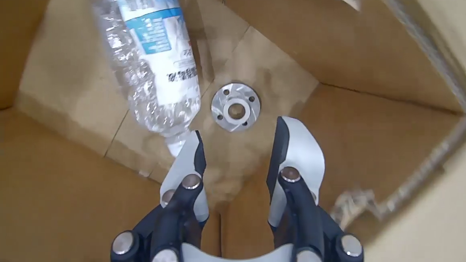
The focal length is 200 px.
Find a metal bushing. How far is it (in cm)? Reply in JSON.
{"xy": [235, 104], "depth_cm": 23.4}
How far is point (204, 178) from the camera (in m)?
0.264
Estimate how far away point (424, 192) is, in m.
0.109
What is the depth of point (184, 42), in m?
0.171
